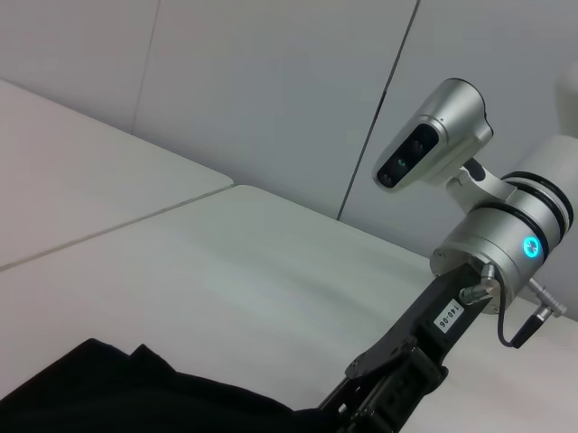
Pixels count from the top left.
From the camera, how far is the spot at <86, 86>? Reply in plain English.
89.8 centimetres, roughly.

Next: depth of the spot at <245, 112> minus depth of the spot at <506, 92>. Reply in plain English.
The spot at <245, 112> is farther by 11.8 centimetres.

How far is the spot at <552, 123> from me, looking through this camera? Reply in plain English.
Its depth is about 69.9 centimetres.

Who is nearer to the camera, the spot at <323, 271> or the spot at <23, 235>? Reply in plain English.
The spot at <23, 235>, it seems.

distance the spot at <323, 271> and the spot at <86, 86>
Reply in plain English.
They're about 53.3 centimetres apart.

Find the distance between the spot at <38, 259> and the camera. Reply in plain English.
Roughly 45.9 centimetres.

